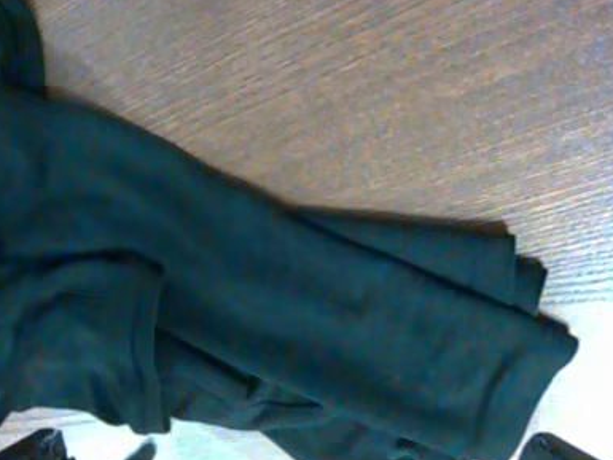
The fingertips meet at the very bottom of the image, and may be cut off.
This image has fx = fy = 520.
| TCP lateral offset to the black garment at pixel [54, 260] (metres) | 0.17 to the left |
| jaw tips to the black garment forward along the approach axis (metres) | 0.27 |
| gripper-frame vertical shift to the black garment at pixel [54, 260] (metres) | 0.08 down |
